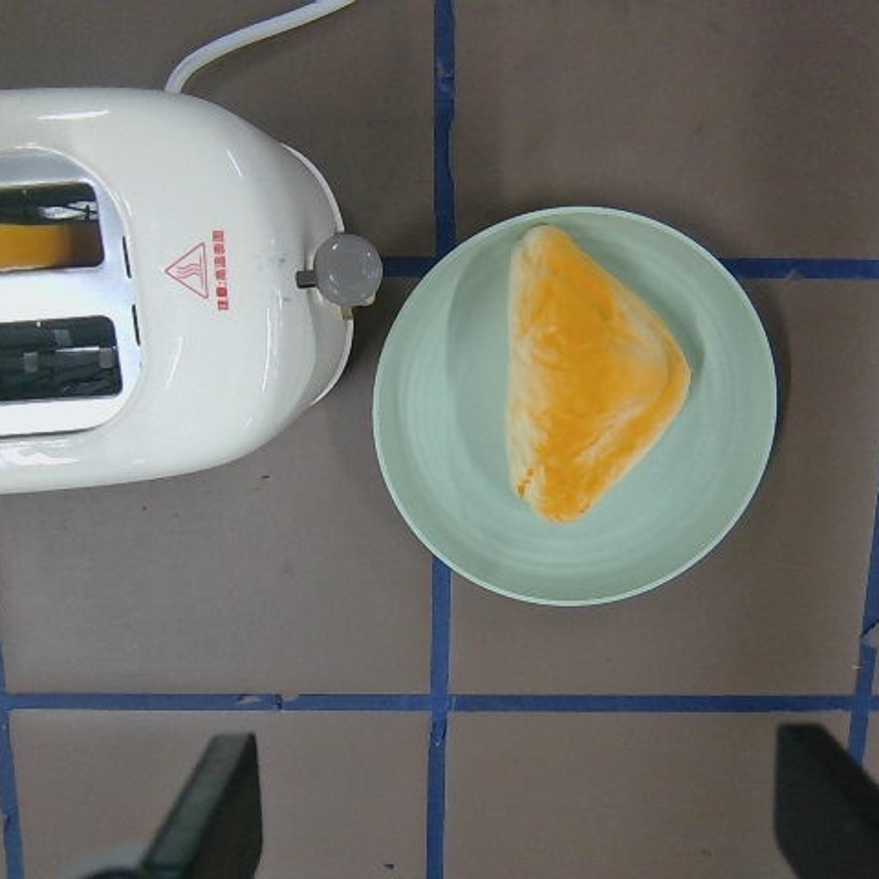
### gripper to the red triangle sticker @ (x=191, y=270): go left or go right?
Left.

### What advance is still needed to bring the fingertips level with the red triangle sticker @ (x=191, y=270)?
Roughly 11.9 cm.

